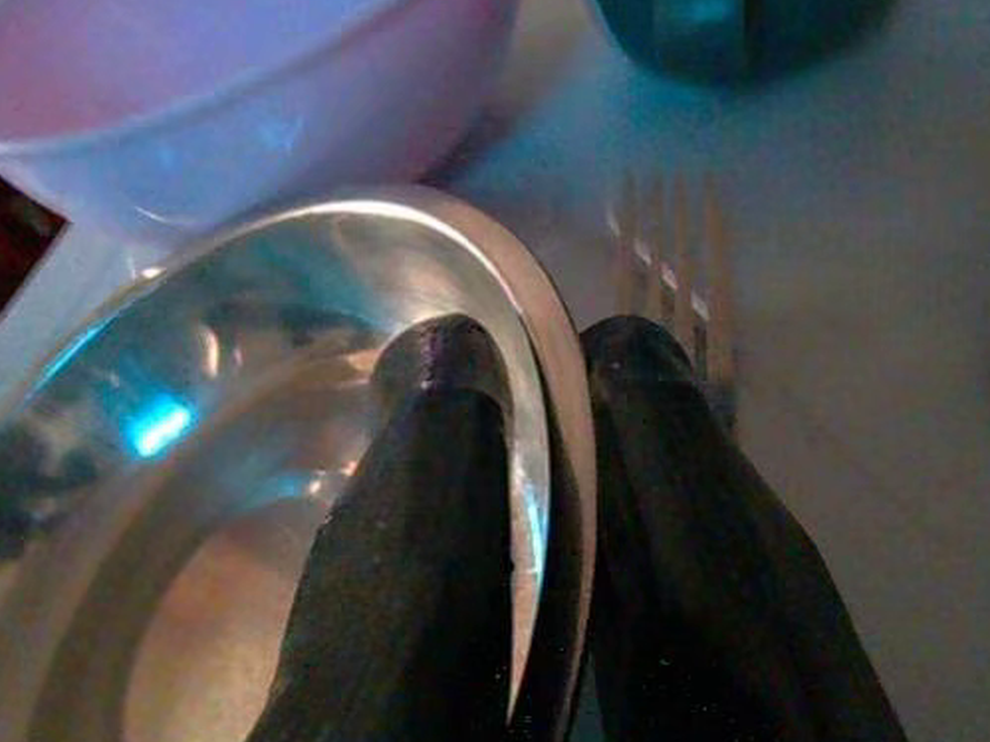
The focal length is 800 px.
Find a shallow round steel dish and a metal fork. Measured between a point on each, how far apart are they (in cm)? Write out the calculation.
Shallow round steel dish: at (68, 629), depth ≈ 14.5 cm
Metal fork: at (681, 292), depth ≈ 14.1 cm
Gap across the image ≈ 12.6 cm
Depth gap = 14.5 - 14.1 = 0.4 cm
Total distance = √(gap across the image² + depth gap²) = √(12.6² + 0.4²) = 12.6 cm
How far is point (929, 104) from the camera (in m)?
0.151
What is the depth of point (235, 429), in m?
0.157
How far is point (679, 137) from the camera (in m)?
0.165
